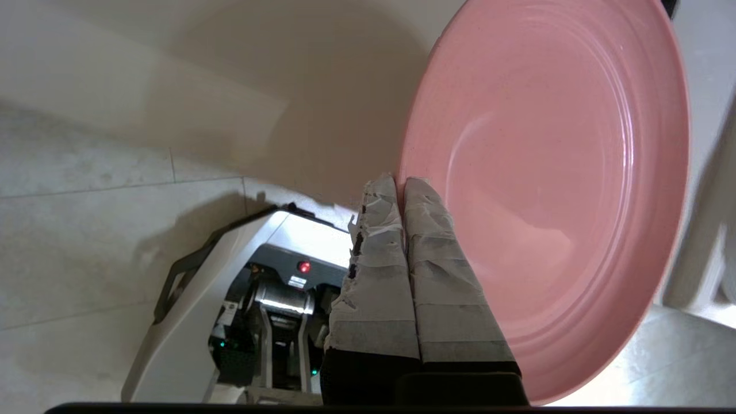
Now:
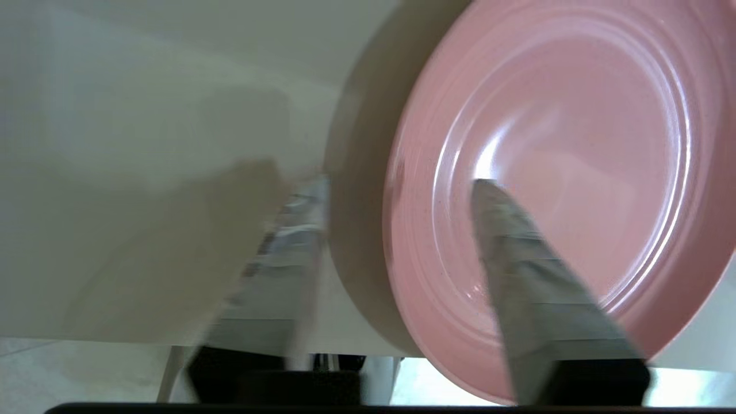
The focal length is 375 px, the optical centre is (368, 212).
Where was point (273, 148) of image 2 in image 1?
[345, 82]
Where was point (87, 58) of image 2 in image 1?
[263, 18]
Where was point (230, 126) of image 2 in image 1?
[325, 65]
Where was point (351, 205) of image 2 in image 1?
[382, 124]
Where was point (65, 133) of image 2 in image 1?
[244, 54]
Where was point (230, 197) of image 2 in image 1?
[319, 106]
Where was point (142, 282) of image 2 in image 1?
[265, 146]
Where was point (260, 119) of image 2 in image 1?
[340, 64]
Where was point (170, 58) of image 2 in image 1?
[301, 24]
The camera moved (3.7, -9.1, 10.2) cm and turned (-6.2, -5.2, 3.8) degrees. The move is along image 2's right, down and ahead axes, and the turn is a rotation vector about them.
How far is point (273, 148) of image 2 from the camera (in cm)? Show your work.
Match in image 1: (345, 82)
Lens distortion: small
With the camera's turn undone = (345, 82) rotated by (6.2, 5.2, -3.8) degrees = (368, 36)
Parallax in y = 36 - 148 = -112 px
Pixels from centre = 36 - 212 = -176 px
Depth = (focal length · move down - pixels from centre · move ahead) / parallax = (375 · (-9.1) - (-176) · 10.2) / (-112) = (-3412.5 - (-1795.2)) / (-112) = -1617.3 / (-112) = 14.4 cm
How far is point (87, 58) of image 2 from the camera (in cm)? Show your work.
Match in image 1: (263, 18)
Lens distortion: small
With the camera's turn undone = (263, 18) rotated by (6.2, 5.2, -3.8) degrees = (279, -25)
Parallax in x = 279 - 87 = 192 px
Pixels from centre = 279 - 368 = -89 px
Depth = (focal length · move right - pixels from centre · move ahead) / parallax = (375 · 3.7 - (-89) · 10.2) / 192 = (1387.5 - (-907.8)) / 192 = 2295.3 / 192 = 12.0 cm
